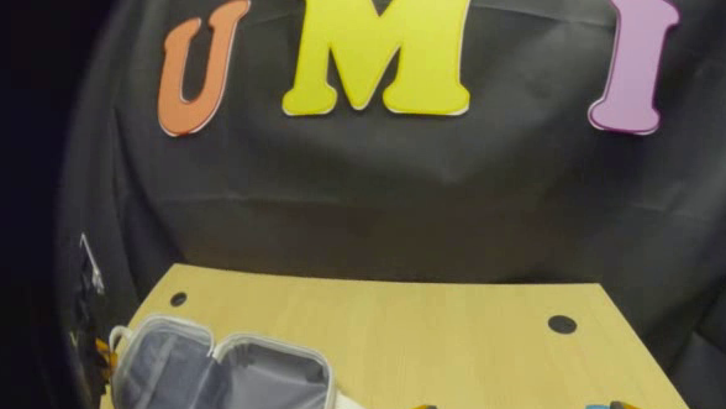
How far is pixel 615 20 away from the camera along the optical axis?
0.57m

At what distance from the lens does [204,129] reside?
2.422ft

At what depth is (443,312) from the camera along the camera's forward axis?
713mm

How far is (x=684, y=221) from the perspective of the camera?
697 millimetres

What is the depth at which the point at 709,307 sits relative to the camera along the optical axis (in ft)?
2.53

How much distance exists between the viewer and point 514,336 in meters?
0.63

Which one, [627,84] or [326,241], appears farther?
[326,241]

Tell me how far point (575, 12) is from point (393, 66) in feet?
1.11

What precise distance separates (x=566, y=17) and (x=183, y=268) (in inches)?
37.76

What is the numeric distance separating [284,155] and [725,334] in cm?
122.5

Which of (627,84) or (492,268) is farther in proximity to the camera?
(492,268)

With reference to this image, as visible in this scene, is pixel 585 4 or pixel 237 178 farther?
pixel 237 178

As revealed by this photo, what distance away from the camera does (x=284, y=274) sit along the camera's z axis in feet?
2.79

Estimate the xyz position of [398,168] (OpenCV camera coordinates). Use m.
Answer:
(0.062, -0.075, 0.740)

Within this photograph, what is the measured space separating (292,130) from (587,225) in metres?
0.62

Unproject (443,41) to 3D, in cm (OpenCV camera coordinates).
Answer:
(11.4, -32.7, 65.6)

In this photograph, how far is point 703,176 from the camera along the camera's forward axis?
66.1 cm

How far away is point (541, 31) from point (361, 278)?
64.3 cm

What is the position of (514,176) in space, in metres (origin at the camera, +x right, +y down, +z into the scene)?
(0.273, -0.065, 0.709)

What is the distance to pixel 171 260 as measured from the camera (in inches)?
32.32

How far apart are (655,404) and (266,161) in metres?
0.83
